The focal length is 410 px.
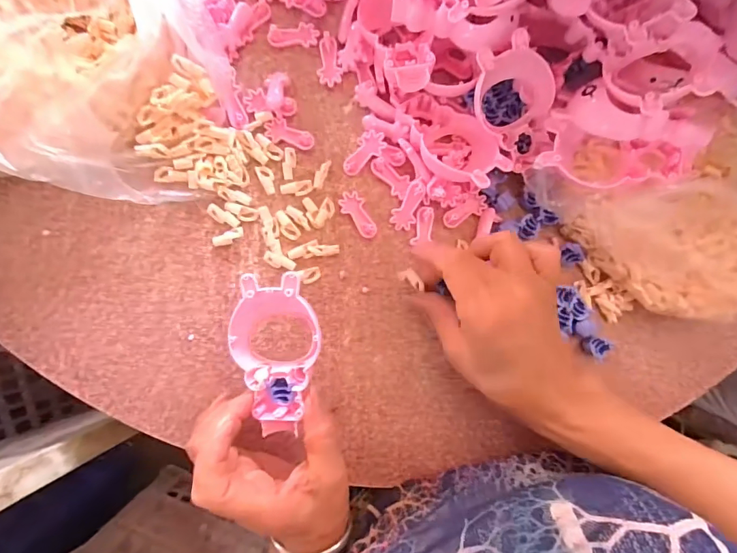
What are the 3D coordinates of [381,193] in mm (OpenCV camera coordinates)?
(11, -67, 334)

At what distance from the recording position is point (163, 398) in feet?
0.997

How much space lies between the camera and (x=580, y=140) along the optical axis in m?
0.323

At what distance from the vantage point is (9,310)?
29.6 cm

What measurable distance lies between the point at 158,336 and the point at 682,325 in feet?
1.408

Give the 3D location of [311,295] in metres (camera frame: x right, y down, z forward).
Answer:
(-0.044, 0.015, 0.320)

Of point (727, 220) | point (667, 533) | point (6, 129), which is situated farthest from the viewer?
point (727, 220)

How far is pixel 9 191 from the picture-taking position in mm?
301

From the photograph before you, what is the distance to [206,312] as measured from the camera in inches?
12.31

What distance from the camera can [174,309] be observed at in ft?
1.018

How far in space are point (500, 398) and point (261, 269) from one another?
196 mm

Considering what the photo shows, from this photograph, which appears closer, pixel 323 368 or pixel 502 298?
pixel 502 298

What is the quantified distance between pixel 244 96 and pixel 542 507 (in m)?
0.342

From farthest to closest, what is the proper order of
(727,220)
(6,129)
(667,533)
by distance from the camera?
(727,220) > (6,129) > (667,533)

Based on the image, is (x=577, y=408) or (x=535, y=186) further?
(x=535, y=186)

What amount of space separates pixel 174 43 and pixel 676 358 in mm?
474

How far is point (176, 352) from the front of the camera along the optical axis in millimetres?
307

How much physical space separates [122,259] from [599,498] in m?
0.344

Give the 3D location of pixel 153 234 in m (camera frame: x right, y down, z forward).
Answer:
(-0.162, -0.032, 0.310)

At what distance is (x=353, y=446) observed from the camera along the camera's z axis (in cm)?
31.5

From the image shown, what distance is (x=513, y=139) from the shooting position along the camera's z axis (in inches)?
12.62

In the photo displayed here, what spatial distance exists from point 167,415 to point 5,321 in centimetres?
13.2

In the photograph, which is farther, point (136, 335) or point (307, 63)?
point (307, 63)
